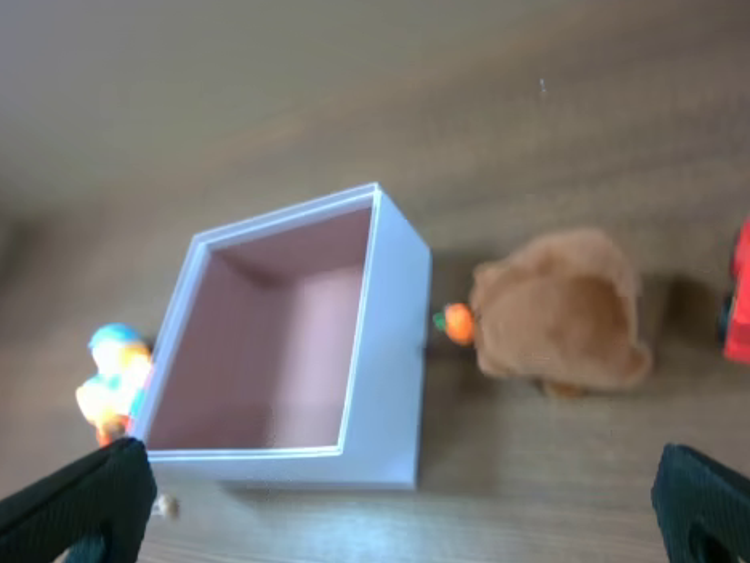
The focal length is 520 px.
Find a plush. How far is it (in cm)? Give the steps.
Location: (555, 295)
Endpoints: (474, 329), (637, 303)
Size in the image = sqrt((637 - 474)**2 + (329 - 303)**2) = 165 px
Actual size ~ 9.4 cm
Depth = focal length * actual size / size in the image = 520 * 9.4 / 165 = 29.6 cm
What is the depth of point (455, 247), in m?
0.434
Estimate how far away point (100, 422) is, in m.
0.499
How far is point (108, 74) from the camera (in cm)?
66.0
